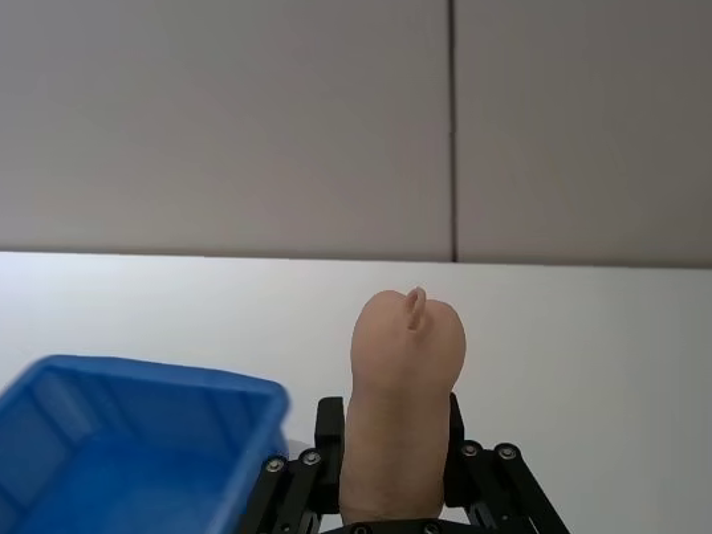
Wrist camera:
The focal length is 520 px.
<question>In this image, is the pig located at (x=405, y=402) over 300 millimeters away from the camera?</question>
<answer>no</answer>
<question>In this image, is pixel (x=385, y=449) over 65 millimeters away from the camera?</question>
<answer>yes</answer>
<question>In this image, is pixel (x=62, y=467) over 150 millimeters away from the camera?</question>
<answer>yes</answer>
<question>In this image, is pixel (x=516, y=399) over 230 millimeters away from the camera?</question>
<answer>yes</answer>
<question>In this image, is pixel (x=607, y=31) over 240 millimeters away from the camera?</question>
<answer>yes</answer>
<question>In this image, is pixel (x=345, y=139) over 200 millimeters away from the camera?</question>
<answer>yes</answer>
